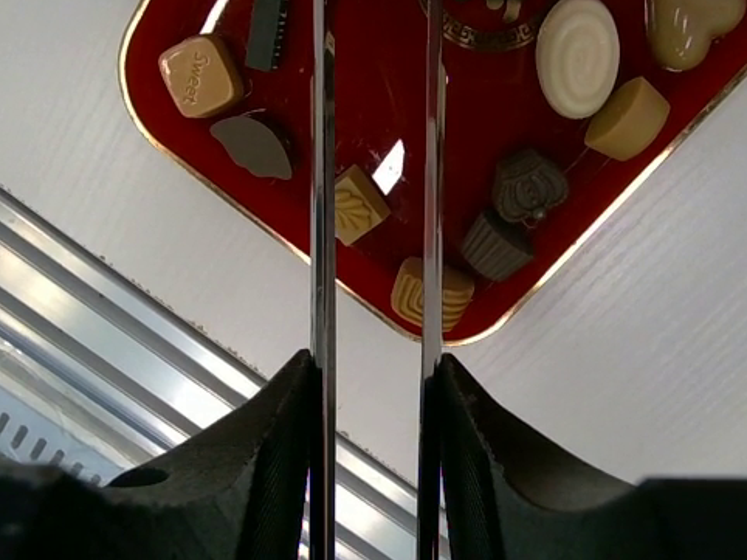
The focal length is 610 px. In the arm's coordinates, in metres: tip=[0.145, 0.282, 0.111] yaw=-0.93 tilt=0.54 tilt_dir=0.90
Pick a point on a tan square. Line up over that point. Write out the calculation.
Tan square: pixel (361, 208)
Going straight down, the gripper lands at: (410, 273)
Error right in the image ≈ -0.018 m
Error up in the image ≈ 0.021 m
Image right, in the arm's axes = (cos(yaw), sin(yaw)) = (cos(-0.93), sin(-0.93)) = (0.598, -0.802)
Image up, in the arm's axes = (-sin(yaw), cos(yaw)) = (0.802, 0.598)
Move = error right × image right + error up × image up = -0.018 × (0.598, -0.802) + 0.021 × (0.802, 0.598) = (0.006, 0.027) m
Target = tip + move = (0.145, 0.282) + (0.006, 0.027) = (0.151, 0.309) m
Length of the move = √(0.006² + 0.027²) = 0.028 m
Lined up before moving (within 0.02 m)? 0.028 ≥ 0.02, so no
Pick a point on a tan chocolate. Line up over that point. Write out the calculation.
Tan chocolate: pixel (200, 72)
Going straight down, the gripper lands at: (410, 273)
Error right in the image ≈ -0.076 m
Error up in the image ≈ 0.068 m
Image right, in the arm's axes = (cos(yaw), sin(yaw)) = (cos(-0.93), sin(-0.93)) = (0.598, -0.802)
Image up, in the arm's axes = (-sin(yaw), cos(yaw)) = (0.802, 0.598)
Move = error right × image right + error up × image up = -0.076 × (0.598, -0.802) + 0.068 × (0.802, 0.598) = (0.009, 0.102) m
Target = tip + move = (0.145, 0.282) + (0.009, 0.102) = (0.154, 0.384) m
Length of the move = √(0.009² + 0.102²) = 0.102 m
Lined up before moving (within 0.02 m)? 0.102 ≥ 0.02, so no
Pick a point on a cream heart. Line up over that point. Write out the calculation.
Cream heart: pixel (691, 13)
Going straight down, the gripper lands at: (410, 273)
Error right in the image ≈ 0.085 m
Error up in the image ≈ 0.086 m
Image right, in the arm's axes = (cos(yaw), sin(yaw)) = (cos(-0.93), sin(-0.93)) = (0.598, -0.802)
Image up, in the arm's axes = (-sin(yaw), cos(yaw)) = (0.802, 0.598)
Move = error right × image right + error up × image up = 0.085 × (0.598, -0.802) + 0.086 × (0.802, 0.598) = (0.120, -0.017) m
Target = tip + move = (0.145, 0.282) + (0.120, -0.017) = (0.265, 0.265) m
Length of the move = √(0.120² + (-0.017)²) = 0.121 m
Lined up before moving (within 0.02 m)? 0.121 ≥ 0.02, so no
